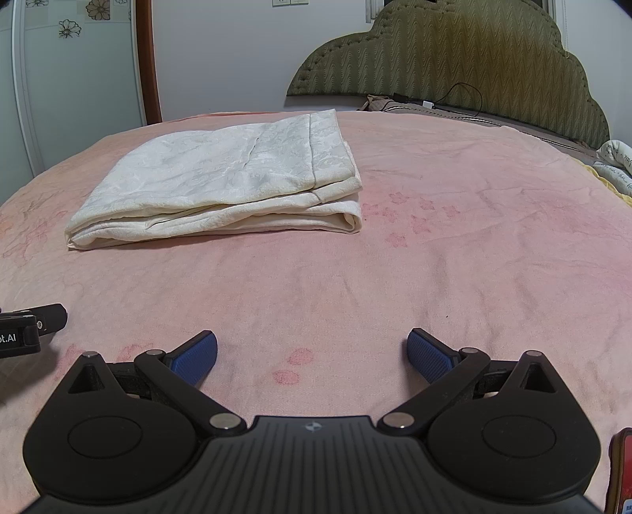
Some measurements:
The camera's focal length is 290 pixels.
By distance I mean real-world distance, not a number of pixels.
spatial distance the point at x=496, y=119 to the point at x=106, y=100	1852 millimetres
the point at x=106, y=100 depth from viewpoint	904 millimetres
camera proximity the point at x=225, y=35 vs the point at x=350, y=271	The point at x=350, y=271
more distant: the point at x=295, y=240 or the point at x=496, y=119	The point at x=496, y=119
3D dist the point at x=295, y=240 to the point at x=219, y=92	1434 millimetres
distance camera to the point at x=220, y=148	315 millimetres
